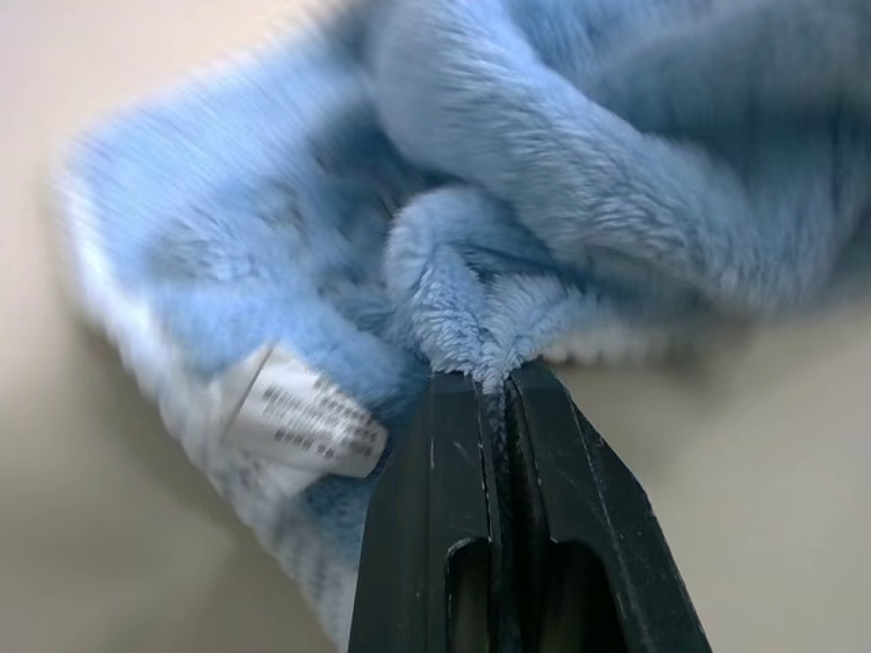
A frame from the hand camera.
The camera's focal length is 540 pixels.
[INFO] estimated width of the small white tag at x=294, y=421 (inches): 0.6
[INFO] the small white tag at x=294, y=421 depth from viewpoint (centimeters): 9.0
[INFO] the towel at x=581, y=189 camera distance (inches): 3.2
